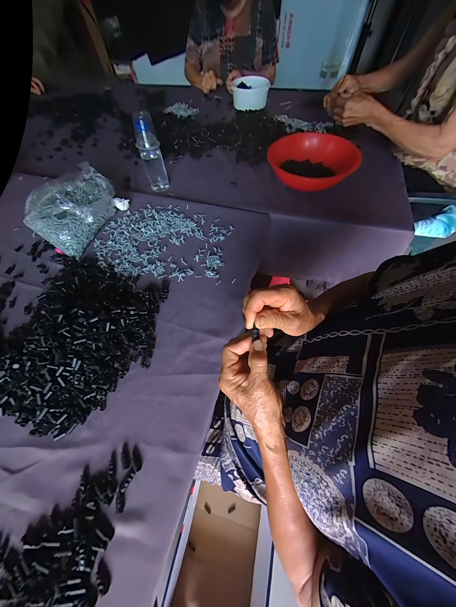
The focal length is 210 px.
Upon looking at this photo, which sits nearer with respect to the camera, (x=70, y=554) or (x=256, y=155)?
(x=70, y=554)

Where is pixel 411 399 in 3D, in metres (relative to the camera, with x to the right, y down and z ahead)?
(0.148, 0.078, 0.169)

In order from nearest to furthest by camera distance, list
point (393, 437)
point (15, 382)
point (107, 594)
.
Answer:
1. point (393, 437)
2. point (107, 594)
3. point (15, 382)

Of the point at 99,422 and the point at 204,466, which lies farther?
the point at 204,466

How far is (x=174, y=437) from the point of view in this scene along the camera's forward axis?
33.0 centimetres

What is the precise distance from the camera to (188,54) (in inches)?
42.24

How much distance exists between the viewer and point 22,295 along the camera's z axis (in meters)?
0.468

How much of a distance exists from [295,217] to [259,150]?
0.336 m

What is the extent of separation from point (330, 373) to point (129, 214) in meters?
0.624

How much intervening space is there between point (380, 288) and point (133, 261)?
503 mm

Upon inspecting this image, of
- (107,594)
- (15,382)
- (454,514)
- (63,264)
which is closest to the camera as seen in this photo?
(454,514)

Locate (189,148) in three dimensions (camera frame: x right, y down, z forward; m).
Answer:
(-0.145, -0.576, 0.777)

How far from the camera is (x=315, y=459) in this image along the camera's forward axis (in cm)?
20.9

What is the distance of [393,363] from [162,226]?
55.7 centimetres

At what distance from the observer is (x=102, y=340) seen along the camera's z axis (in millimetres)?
375

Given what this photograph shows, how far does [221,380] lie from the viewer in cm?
25.0

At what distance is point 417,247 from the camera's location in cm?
84.0

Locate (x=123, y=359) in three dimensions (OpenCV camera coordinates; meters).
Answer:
(-0.192, 0.102, 0.384)

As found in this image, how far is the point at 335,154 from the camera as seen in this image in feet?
1.981

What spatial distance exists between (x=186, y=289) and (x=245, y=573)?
85.7 centimetres

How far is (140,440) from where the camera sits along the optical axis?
33.1 cm

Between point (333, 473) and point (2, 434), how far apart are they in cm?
48.2

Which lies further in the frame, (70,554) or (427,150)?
(427,150)
